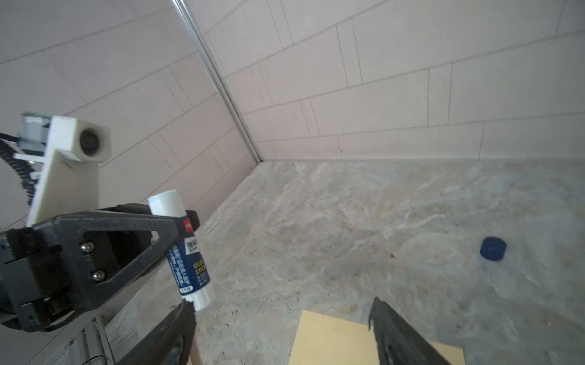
[request] If the arm carries something sideways from the small dark blue cap located at [492, 249] to the uncapped glue stick located at [190, 252], which direction does it move across the picture, right or left?
[reply] left
[request] For an observer way out past the small dark blue cap located at [492, 249] and the uncapped glue stick located at [190, 252], facing the camera, which would be the foreground object, the small dark blue cap located at [492, 249] or the uncapped glue stick located at [190, 252]?
[reply] the small dark blue cap
[request] If you number the objects in this photo along a horizontal line so that the small dark blue cap located at [492, 249] gets a smaller number than the uncapped glue stick located at [190, 252], do you start counting from the left or right?
[reply] right
[request] Suppose a laser rangefinder on the camera measures both. Which reflection returns sooner, the uncapped glue stick located at [190, 252] or the small dark blue cap located at [492, 249]?
[reply] the uncapped glue stick
